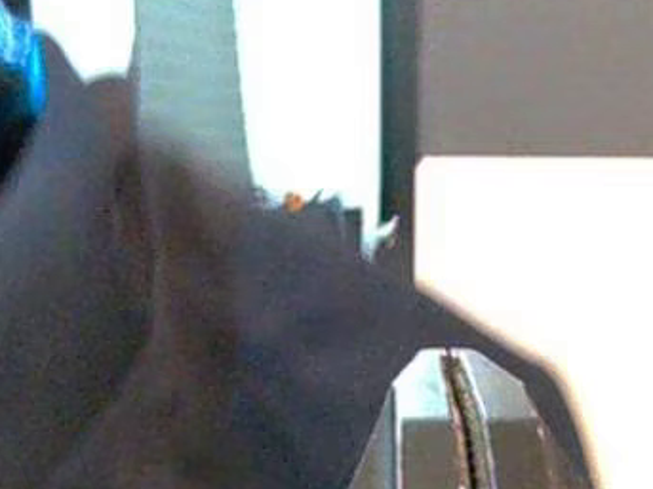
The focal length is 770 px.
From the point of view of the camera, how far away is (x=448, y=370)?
0.093m

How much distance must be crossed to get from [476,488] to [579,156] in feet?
2.720

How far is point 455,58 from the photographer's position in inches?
35.95

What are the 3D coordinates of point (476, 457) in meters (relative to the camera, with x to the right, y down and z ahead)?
(0.015, 0.022, 0.077)

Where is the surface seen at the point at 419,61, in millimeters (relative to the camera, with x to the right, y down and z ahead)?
(114, -221, 934)

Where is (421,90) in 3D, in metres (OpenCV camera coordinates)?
(0.116, -0.187, 0.934)

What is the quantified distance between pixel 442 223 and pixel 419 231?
0.103 ft

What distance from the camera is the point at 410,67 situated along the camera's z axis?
3.080 ft

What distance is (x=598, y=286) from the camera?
83.9 centimetres

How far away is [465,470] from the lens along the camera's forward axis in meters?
0.076

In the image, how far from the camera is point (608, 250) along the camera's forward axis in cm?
83.4

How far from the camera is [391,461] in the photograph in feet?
0.258

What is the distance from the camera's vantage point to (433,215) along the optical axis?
92.5cm

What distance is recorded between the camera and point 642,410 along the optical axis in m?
0.821

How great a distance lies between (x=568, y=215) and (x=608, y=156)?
3.06 inches

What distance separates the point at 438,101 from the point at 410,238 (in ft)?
0.553
